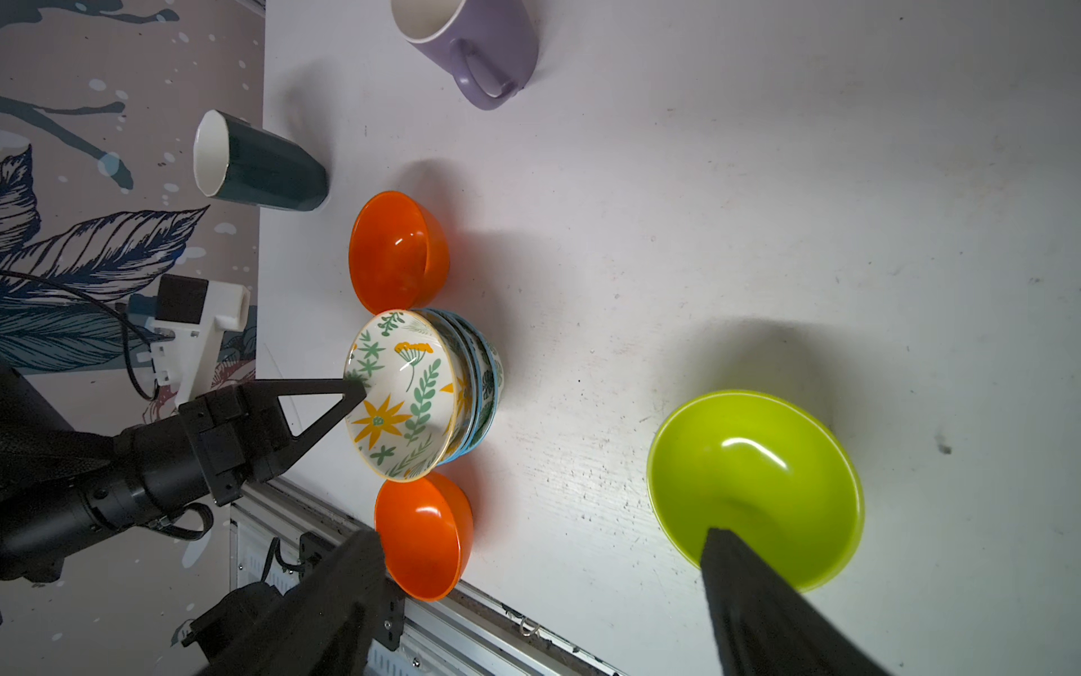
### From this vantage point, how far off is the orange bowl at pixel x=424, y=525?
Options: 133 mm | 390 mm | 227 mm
390 mm

